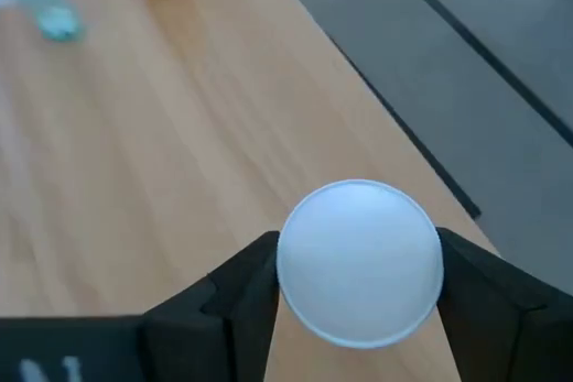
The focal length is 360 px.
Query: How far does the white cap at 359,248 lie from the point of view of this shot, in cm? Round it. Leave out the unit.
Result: 9
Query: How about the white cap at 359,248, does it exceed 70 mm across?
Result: No
